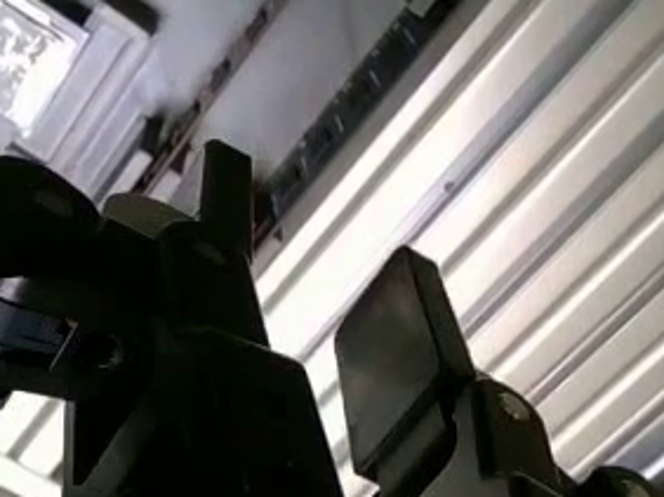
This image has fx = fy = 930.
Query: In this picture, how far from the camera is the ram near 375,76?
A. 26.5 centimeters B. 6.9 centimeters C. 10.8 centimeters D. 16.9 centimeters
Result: A
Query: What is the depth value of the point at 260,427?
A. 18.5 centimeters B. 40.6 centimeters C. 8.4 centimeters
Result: C
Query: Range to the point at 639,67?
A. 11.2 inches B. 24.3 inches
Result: A
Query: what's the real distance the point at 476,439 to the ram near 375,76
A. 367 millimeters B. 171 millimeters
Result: B
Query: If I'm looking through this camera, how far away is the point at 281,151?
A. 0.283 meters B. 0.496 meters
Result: A
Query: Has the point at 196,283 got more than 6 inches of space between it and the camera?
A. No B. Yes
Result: A
